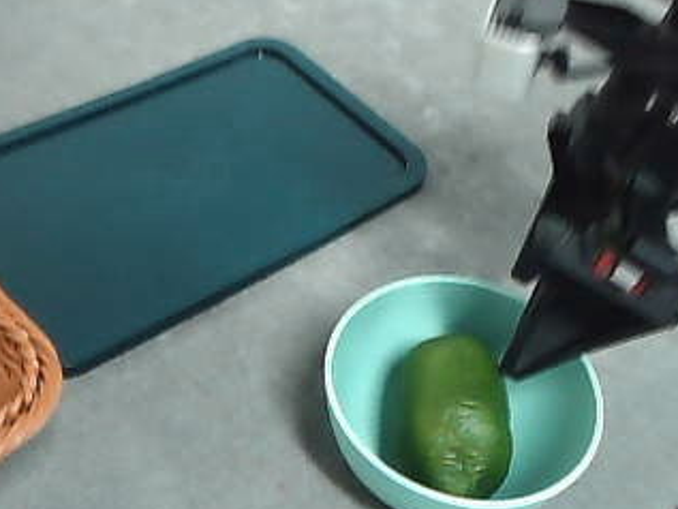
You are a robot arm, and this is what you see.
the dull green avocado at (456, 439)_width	45 mm
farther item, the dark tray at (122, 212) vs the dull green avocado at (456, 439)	the dark tray
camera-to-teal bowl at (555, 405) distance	444 mm
